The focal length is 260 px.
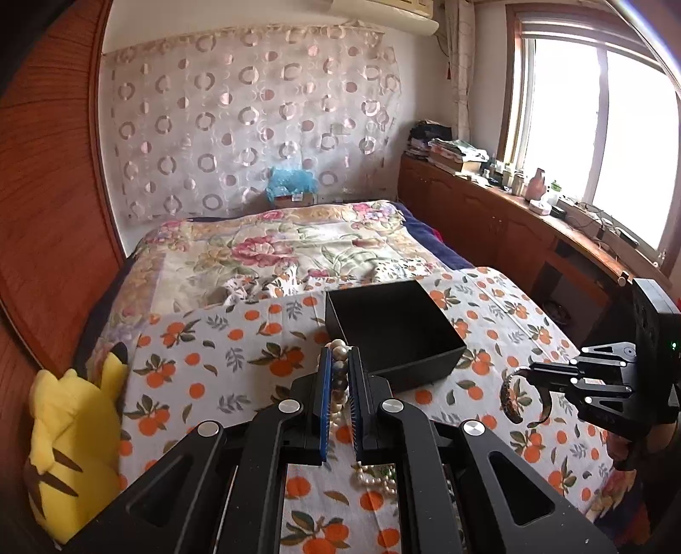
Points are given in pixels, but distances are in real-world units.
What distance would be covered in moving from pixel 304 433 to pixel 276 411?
0.46 inches

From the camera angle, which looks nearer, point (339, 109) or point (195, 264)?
point (195, 264)

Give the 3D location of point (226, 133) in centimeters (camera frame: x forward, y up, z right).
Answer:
(150.0, 112.1, -81.3)

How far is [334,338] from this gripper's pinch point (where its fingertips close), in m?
0.18

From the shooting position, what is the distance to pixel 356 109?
1.69 metres

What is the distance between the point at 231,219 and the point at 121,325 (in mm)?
854

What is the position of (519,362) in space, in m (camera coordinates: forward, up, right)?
(0.306, -0.105, 0.262)

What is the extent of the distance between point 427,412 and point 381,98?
7.216 feet

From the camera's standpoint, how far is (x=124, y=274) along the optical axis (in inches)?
31.58

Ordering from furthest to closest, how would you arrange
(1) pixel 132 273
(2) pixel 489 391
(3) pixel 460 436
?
(1) pixel 132 273 → (2) pixel 489 391 → (3) pixel 460 436

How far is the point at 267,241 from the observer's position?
1121 millimetres

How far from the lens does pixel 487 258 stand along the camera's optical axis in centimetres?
147.1

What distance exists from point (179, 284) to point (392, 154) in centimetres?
195.6

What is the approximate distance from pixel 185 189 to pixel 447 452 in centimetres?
212.6

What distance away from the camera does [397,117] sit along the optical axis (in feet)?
5.97

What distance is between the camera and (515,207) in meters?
1.18

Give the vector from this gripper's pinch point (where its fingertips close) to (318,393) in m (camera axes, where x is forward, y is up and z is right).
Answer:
(-0.045, -0.001, -0.007)

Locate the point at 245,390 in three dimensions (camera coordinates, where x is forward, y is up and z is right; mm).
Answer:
(261, -110, -104)

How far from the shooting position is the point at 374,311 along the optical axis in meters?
0.35

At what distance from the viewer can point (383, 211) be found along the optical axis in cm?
142.5

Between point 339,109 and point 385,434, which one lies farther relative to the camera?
point 339,109

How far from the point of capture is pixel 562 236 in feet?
3.06

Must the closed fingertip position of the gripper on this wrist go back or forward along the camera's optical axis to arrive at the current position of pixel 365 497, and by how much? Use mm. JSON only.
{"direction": "forward", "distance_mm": 49}

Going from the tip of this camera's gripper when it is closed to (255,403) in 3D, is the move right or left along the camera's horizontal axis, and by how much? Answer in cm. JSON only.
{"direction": "left", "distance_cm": 9.0}

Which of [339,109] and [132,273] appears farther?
[339,109]

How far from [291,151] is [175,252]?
1.26 m

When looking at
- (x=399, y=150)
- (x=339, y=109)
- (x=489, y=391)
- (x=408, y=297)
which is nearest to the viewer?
(x=489, y=391)
